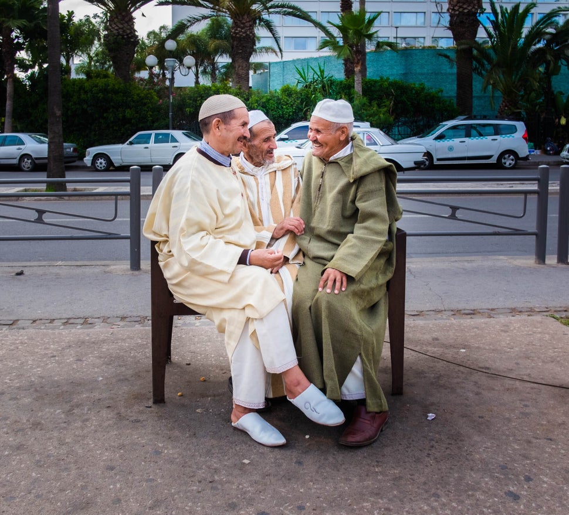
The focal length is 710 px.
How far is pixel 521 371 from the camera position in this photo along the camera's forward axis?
4254 mm

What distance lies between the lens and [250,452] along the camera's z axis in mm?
3260

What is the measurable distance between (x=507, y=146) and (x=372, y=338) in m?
21.8

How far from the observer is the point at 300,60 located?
141 ft

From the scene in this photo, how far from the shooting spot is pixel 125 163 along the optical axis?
82.2 feet

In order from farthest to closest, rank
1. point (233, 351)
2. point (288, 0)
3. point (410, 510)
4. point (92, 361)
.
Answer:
point (288, 0)
point (92, 361)
point (233, 351)
point (410, 510)

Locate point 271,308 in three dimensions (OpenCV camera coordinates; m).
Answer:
(-0.06, 0.24, 3.32)

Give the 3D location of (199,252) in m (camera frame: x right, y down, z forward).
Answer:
(-0.42, -0.02, 3.50)

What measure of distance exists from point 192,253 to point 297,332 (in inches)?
25.8

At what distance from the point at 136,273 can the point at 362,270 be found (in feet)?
13.0

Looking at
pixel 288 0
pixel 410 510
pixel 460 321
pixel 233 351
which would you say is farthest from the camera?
pixel 288 0

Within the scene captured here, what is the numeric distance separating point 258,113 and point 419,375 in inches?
70.5

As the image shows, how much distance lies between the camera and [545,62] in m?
29.5

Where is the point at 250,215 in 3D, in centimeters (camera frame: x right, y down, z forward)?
(-19, -23, 392)

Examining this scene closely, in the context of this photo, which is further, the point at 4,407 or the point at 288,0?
the point at 288,0

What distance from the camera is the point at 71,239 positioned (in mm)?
7012

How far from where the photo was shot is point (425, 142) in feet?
77.9

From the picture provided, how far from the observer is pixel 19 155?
25375 millimetres

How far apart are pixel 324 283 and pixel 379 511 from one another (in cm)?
116

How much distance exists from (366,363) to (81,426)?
143 centimetres

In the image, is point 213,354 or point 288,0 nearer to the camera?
point 213,354

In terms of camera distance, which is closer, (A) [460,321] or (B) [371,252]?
(B) [371,252]

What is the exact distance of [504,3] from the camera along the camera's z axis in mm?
67750
